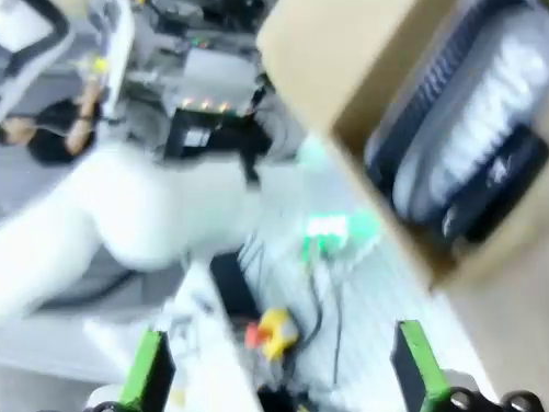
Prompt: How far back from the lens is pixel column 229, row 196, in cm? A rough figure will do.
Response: 53 centimetres.

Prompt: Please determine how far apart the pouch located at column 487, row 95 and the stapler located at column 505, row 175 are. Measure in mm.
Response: 61 millimetres.

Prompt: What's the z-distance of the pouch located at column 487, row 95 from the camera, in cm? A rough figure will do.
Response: 26 centimetres.

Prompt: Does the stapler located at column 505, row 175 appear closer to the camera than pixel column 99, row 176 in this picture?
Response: Yep.

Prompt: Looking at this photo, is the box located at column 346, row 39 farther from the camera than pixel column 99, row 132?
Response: Nope.

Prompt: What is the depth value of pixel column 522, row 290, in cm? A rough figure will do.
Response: 28 centimetres.

